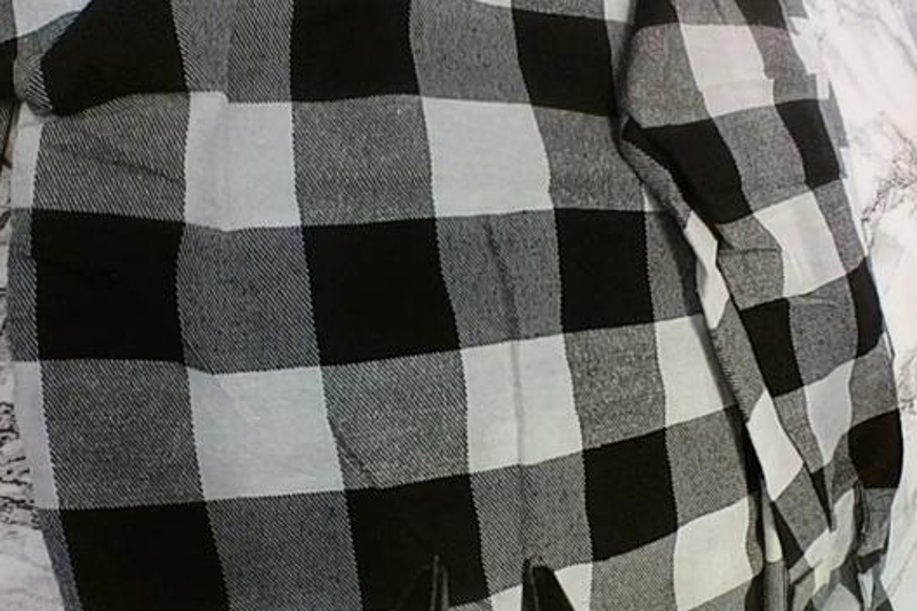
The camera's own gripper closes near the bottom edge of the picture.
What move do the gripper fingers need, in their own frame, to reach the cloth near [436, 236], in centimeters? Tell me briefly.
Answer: Shift 1.4 cm left, 2.9 cm up and 9.8 cm forward.
